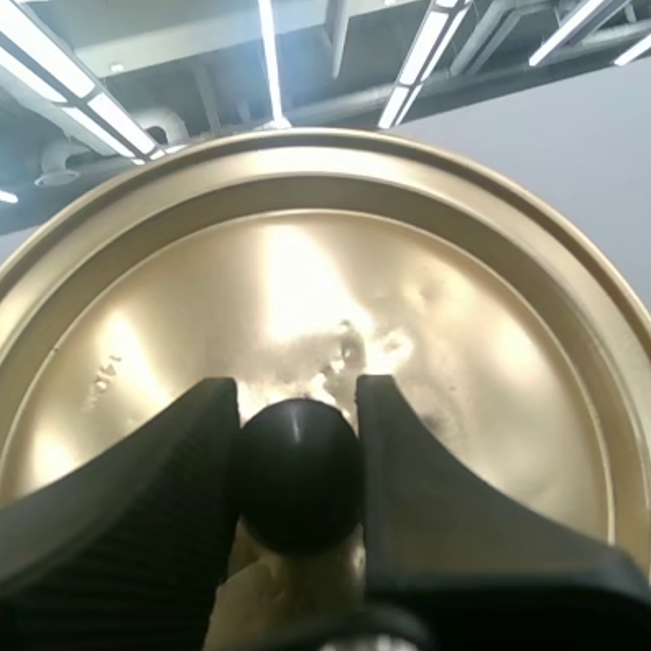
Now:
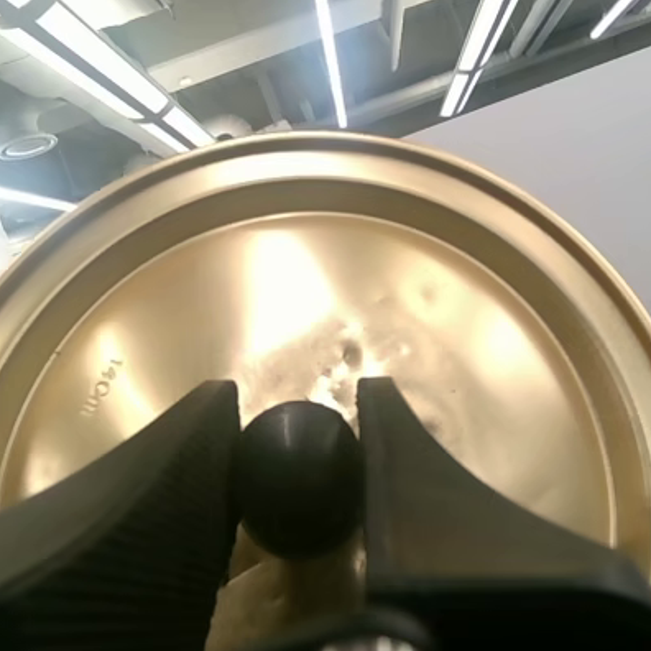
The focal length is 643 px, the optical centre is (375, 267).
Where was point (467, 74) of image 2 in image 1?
[408, 88]
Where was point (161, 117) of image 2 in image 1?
[86, 102]
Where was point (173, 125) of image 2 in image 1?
[99, 112]
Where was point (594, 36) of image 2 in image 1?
[532, 63]
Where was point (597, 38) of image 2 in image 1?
[535, 65]
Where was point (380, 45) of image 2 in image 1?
[322, 50]
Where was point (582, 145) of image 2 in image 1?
[524, 166]
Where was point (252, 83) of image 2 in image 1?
[188, 76]
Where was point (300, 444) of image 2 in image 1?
moved
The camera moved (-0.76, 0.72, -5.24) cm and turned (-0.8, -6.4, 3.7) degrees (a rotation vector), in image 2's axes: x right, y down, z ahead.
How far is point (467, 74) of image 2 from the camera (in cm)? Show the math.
Same point in image 1: (408, 88)
Lens distortion: small
Without the rotation = (408, 88) rotated by (0.8, 6.4, -3.7) degrees = (469, 72)
Parallax in x = 469 - 467 = 2 px, too small to triangulate
Depth by eye ~ 421.1 cm
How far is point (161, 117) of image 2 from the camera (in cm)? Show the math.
Same point in image 1: (86, 102)
Lens distortion: small
Without the rotation = (86, 102) rotated by (0.8, 6.4, -3.7) degrees = (158, 116)
Parallax in x = 158 - 161 = -3 px, too small to triangulate
Depth by eye ~ 337.5 cm
